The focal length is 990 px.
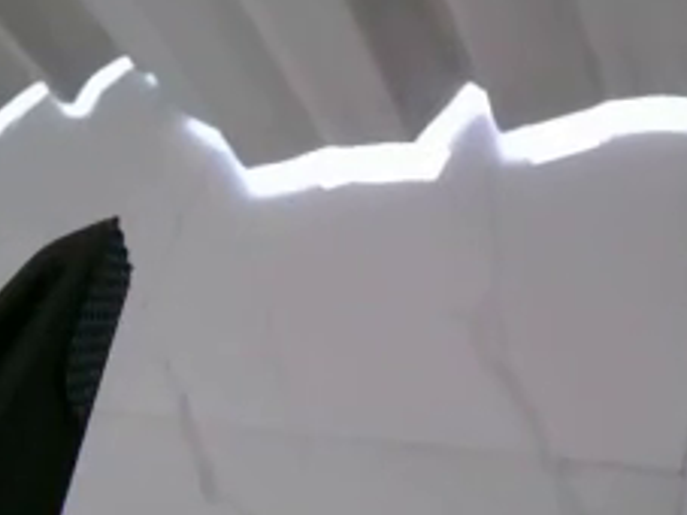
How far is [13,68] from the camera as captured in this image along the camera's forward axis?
1708mm

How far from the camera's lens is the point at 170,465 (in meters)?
1.22

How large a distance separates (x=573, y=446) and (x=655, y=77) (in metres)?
0.48

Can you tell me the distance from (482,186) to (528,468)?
378 mm

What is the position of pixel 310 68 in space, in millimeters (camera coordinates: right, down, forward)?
(-42, -251, 1333)

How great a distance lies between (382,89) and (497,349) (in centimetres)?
40.2

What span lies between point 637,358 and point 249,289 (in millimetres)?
514

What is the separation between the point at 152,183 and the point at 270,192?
0.686 feet

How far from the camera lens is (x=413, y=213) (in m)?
1.27

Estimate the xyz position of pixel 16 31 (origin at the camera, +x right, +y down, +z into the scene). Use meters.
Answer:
(-0.518, -0.359, 1.628)

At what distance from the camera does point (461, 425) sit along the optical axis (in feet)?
3.61

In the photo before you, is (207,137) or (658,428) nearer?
(658,428)

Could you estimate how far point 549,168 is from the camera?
4.016 ft

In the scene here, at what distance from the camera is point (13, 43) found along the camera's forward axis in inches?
65.13

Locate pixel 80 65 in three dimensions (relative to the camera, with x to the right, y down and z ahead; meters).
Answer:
(-0.430, -0.315, 1.672)

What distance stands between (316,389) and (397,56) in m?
0.44

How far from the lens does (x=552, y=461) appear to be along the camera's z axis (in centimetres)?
103.8

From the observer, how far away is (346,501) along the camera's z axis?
3.620 ft

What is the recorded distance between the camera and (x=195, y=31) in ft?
4.40

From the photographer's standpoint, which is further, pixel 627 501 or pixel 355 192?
pixel 355 192
